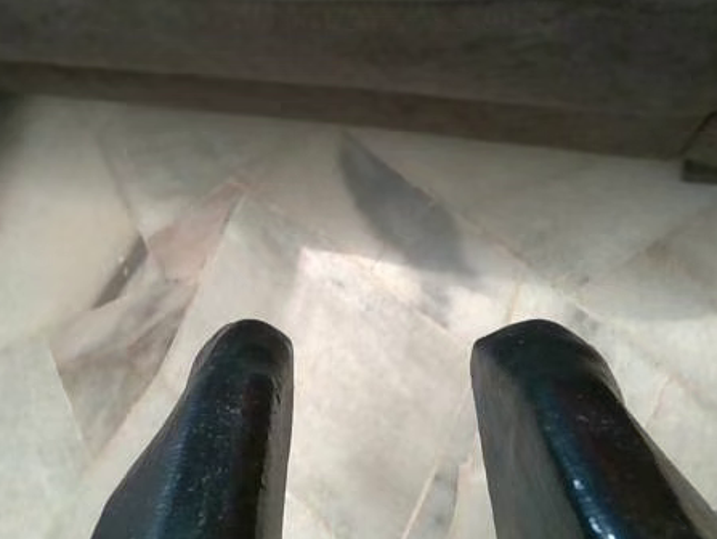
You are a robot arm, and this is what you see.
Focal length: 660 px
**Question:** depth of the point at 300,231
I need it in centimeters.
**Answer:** The camera is 73.1cm from the point at 300,231.

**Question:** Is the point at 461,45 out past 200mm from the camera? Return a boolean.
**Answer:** True

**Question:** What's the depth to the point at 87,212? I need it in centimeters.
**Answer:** Its depth is about 80.3cm.

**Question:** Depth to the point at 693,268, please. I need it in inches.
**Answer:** Around 25.0in.

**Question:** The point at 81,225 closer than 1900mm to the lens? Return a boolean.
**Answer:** True

